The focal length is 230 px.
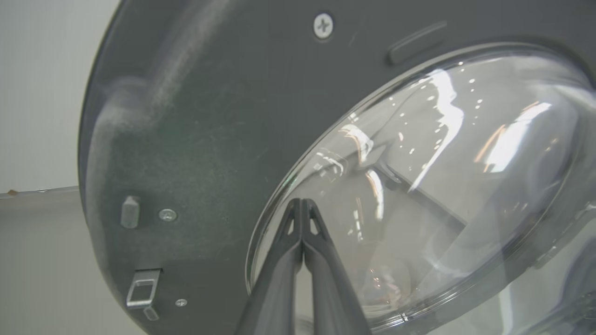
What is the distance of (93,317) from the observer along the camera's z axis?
1.509ft

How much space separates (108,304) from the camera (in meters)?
0.477
